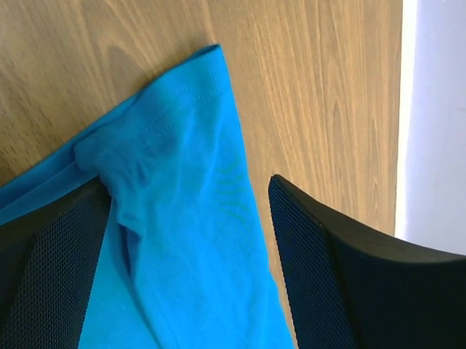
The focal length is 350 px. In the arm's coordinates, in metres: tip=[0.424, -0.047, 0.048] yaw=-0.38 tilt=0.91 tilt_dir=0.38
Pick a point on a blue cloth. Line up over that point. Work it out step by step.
Blue cloth: at (184, 281)
Going straight down, the gripper lands at: (143, 159)
Gap right in the picture: about 0.027 m
Gap up in the picture: about -0.091 m
Picture right, in the arm's axes = (cos(yaw), sin(yaw)) = (cos(-0.38), sin(-0.38)) = (0.929, -0.371)
Picture up, in the arm's axes = (-sin(yaw), cos(yaw)) = (0.371, 0.929)
Move = gap right * picture right + gap up * picture up = 0.027 * (0.929, -0.371) + (-0.091) * (0.371, 0.929) = (-0.009, -0.095) m
New position = tip + move = (0.424, -0.047) + (-0.009, -0.095) = (0.415, -0.142) m
Length of the move = sqrt((-0.009)^2 + (-0.095)^2) = 0.095 m
Lined up already (within 0.02 m)? 0.095 >= 0.02, so no
